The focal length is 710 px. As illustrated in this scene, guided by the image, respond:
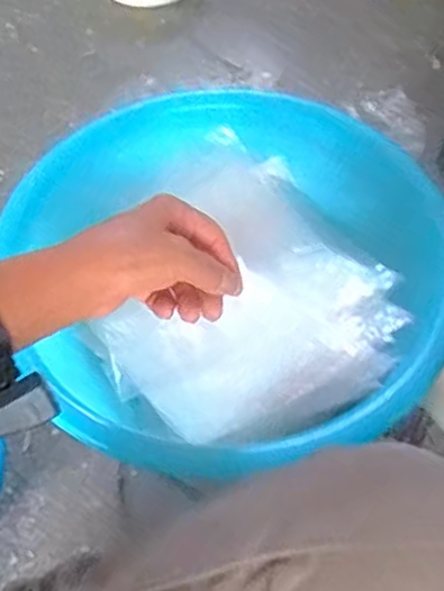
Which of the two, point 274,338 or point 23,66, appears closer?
point 274,338

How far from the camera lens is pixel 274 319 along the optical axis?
59.3cm

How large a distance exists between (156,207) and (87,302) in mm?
79

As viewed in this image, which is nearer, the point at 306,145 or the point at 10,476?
the point at 306,145

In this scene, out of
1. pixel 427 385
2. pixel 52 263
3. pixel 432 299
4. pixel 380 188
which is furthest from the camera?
pixel 380 188

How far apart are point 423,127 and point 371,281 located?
649 millimetres

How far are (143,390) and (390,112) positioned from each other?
77.4cm

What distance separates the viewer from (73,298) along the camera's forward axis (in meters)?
0.397

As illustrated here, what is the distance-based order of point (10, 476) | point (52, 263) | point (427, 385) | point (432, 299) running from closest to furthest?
1. point (52, 263)
2. point (427, 385)
3. point (432, 299)
4. point (10, 476)

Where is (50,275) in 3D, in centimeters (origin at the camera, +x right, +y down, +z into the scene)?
(-9.5, -1.1, 38.6)

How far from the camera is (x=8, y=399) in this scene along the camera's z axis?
15.67 inches

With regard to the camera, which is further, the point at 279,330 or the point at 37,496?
the point at 37,496

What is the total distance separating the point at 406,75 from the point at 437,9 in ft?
0.548

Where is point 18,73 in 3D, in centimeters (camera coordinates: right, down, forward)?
(-37.0, -40.4, 127.0)

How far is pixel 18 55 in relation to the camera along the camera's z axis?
129.7 centimetres

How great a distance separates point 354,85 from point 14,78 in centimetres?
60.1

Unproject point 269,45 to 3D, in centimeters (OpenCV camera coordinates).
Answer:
(8.5, -45.6, 131.7)

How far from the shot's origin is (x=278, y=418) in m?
0.529

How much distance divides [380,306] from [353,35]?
0.884 m

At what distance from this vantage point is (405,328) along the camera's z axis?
1.850 feet

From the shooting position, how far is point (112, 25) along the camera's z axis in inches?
53.93

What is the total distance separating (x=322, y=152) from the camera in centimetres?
65.3

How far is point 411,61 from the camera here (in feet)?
4.165
